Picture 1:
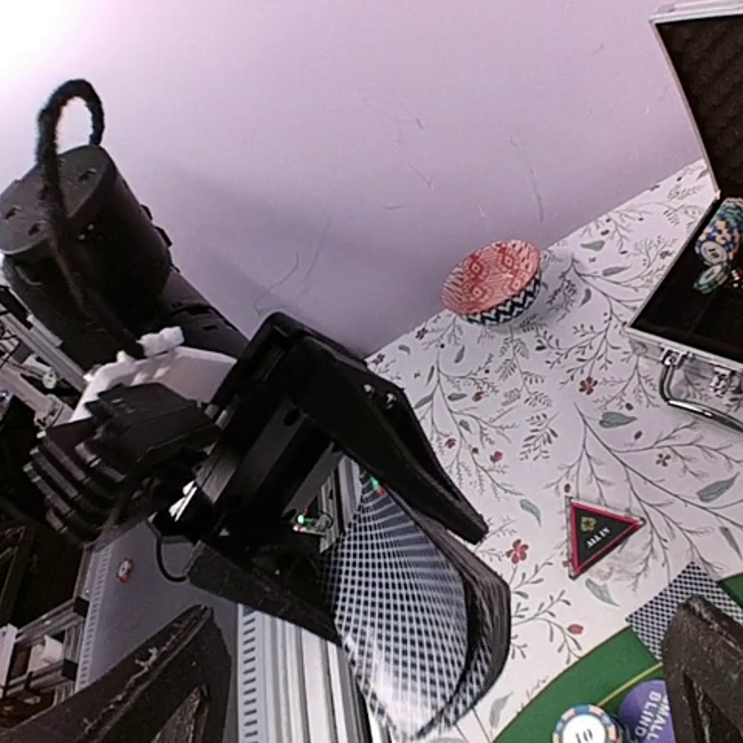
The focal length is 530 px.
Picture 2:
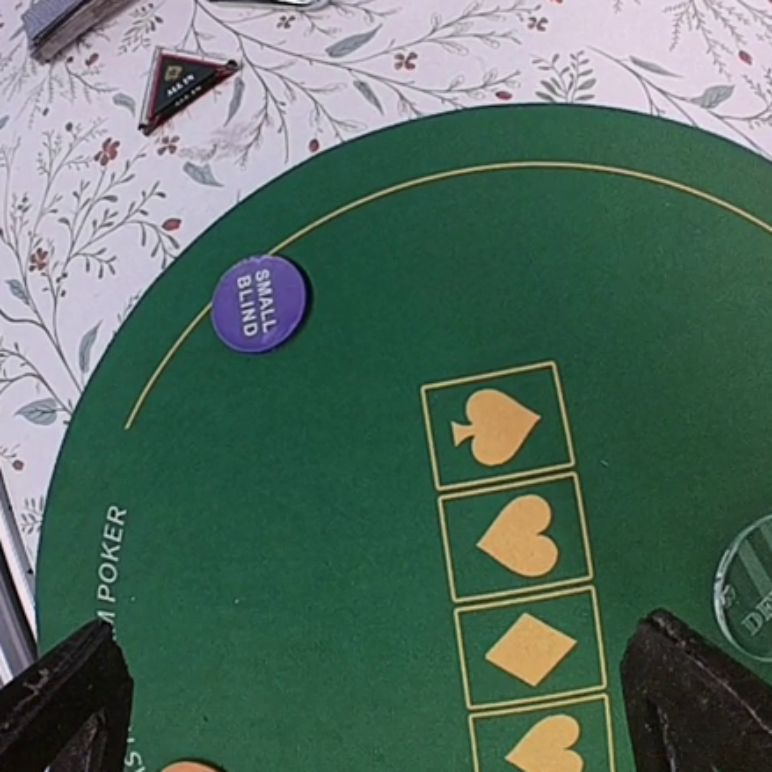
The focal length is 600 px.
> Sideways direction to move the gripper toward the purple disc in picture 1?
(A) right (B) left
A
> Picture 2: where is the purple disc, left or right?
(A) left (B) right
A
